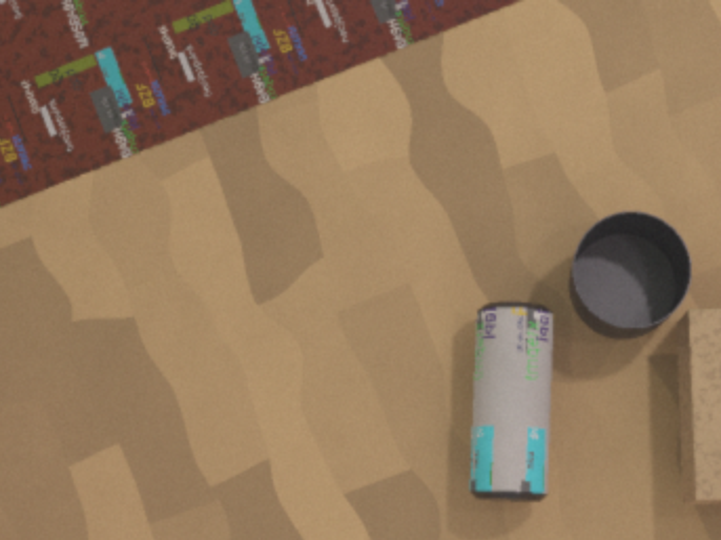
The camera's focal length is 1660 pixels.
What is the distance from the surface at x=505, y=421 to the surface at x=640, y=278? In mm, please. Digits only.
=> 153
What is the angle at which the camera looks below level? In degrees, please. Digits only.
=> 79
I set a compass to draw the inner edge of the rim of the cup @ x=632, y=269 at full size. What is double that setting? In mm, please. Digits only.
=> 78
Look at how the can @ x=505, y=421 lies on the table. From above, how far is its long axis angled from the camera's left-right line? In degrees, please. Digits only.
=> 87
